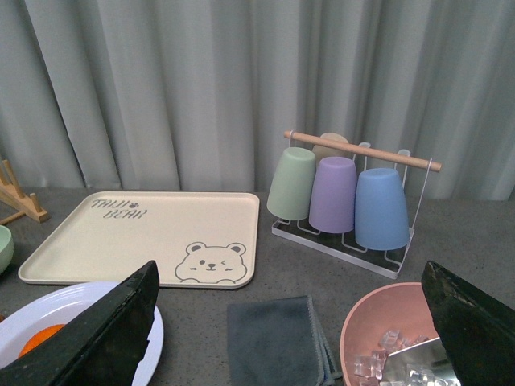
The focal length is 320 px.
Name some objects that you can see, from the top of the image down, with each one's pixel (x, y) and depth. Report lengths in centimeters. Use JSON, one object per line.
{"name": "plastic cup", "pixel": [321, 152], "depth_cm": 54.7}
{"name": "wooden dish rack", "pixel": [11, 193], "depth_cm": 66.1}
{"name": "plastic cup", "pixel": [289, 199], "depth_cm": 53.0}
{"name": "plastic cup", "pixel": [332, 201], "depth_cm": 48.9}
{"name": "plastic cup", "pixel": [381, 223], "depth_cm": 45.2}
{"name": "beige tray", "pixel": [194, 240], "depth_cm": 58.8}
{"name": "light green bowl", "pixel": [6, 242], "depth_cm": 51.0}
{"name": "cup drying rack", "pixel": [344, 247], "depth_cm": 54.9}
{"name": "white plate", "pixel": [60, 306], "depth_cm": 42.4}
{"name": "clear ice cube", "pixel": [392, 340], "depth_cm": 35.7}
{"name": "dark gray cloth", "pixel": [278, 342], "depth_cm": 39.5}
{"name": "clear ice cube", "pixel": [364, 366], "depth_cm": 32.7}

